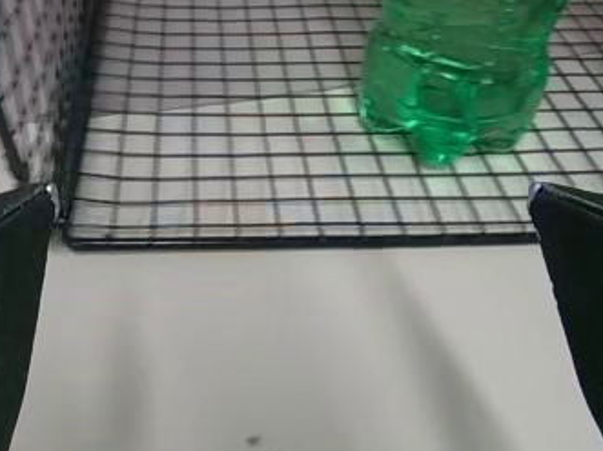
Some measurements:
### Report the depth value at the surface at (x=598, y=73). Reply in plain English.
Relative to the camera, the surface at (x=598, y=73) sits at a depth of 0.301 m.

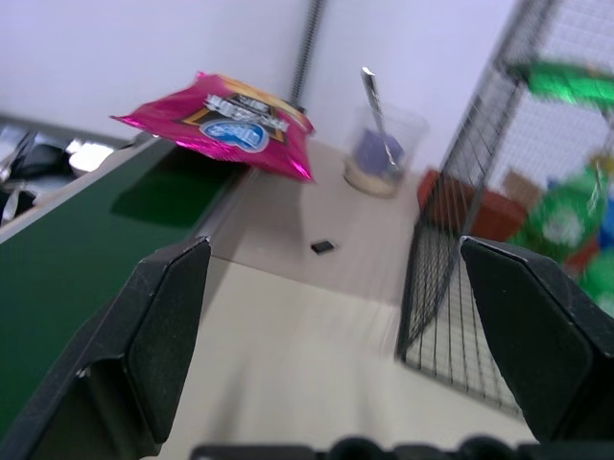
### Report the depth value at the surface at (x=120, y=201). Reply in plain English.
Relative to the camera, the surface at (x=120, y=201) sits at a depth of 0.238 m.

